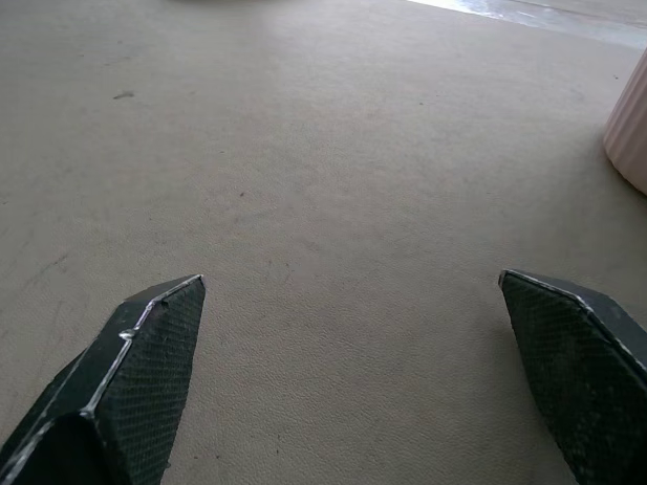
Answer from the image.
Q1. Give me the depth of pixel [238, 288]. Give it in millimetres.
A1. 111 mm

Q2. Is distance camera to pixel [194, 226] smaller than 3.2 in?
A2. No

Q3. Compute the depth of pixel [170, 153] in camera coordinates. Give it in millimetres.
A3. 151 mm

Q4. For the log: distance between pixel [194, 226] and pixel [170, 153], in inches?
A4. 1.6 in

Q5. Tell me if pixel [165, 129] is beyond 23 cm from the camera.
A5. No

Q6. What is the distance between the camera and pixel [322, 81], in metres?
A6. 0.190 m

